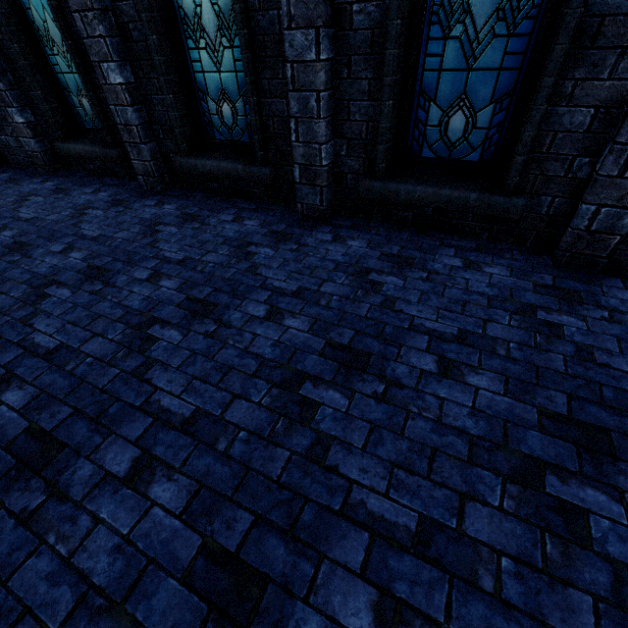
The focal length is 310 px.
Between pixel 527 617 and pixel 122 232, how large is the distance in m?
5.09

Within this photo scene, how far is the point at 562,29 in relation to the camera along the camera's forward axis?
2.38 m

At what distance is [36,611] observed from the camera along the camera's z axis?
4.60 ft

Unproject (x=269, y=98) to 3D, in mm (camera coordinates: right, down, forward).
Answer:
(-535, -2582, 3764)

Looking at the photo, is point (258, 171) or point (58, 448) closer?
point (58, 448)

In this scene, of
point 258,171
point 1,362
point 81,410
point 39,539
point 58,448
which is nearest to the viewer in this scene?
point 39,539

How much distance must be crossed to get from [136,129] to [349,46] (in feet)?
10.9

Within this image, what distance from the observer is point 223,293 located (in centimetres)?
309

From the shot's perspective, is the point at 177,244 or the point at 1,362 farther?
the point at 177,244

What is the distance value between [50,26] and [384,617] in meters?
7.89

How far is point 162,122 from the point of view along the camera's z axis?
4.66 m

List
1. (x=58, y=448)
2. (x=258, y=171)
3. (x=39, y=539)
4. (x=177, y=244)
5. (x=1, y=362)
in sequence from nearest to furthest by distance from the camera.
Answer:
(x=39, y=539), (x=58, y=448), (x=1, y=362), (x=177, y=244), (x=258, y=171)

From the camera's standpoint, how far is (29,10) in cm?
475

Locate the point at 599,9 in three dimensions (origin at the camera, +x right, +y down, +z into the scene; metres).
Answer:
(2.11, -2.25, 2.32)

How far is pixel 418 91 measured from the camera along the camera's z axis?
3.29 meters

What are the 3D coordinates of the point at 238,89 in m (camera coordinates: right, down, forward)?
(-0.98, -2.93, 4.10)

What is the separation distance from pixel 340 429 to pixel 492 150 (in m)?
3.28

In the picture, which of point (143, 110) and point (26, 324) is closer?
point (26, 324)

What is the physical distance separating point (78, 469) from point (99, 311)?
1578 millimetres

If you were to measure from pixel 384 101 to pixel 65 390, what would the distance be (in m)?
3.80

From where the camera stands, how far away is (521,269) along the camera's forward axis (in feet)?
10.5

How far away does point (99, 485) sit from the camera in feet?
5.89

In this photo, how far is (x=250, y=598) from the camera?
1.41 m
